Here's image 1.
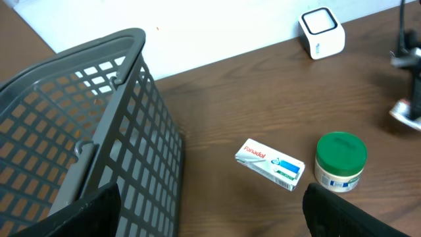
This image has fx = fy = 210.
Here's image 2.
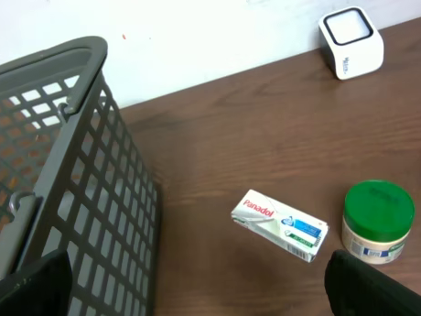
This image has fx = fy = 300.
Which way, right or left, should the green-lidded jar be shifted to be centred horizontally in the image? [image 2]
left

